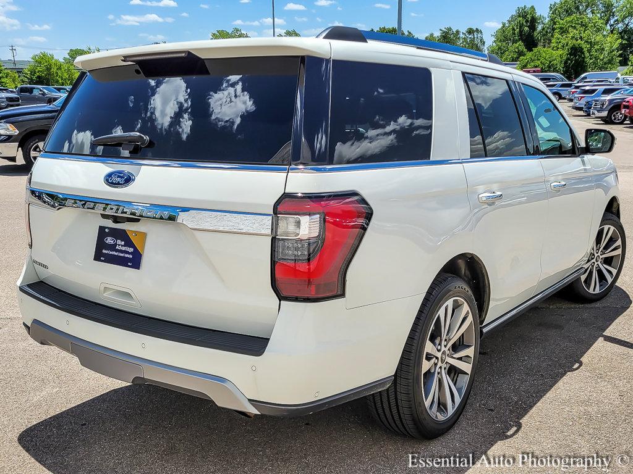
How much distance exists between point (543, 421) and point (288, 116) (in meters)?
2.13

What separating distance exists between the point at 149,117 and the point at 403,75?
46.4 inches

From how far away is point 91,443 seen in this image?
2951mm

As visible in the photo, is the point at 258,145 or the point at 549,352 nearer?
the point at 258,145

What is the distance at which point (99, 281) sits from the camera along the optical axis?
105 inches

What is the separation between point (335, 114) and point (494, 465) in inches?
70.6

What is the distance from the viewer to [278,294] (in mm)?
2250

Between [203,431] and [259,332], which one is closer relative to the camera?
[259,332]

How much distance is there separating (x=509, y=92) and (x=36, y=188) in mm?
2752

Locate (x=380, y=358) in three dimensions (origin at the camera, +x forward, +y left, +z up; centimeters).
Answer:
(248, -27, -51)

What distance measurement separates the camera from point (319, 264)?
2219 millimetres

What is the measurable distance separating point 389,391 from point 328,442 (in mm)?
483

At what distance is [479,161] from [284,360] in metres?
1.60

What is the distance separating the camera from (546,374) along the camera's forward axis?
12.2 ft

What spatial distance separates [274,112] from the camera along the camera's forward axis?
2361mm

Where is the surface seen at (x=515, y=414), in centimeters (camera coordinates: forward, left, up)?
(324, -108, -97)

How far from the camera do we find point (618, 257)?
514cm

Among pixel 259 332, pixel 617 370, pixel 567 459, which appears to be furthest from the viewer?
pixel 617 370

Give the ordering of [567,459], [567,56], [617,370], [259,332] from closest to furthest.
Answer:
1. [259,332]
2. [567,459]
3. [617,370]
4. [567,56]

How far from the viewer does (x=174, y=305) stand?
2.47m

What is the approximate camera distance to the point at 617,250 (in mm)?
5102

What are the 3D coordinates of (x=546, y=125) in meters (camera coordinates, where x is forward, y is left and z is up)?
(4.07, -1.57, 0.76)
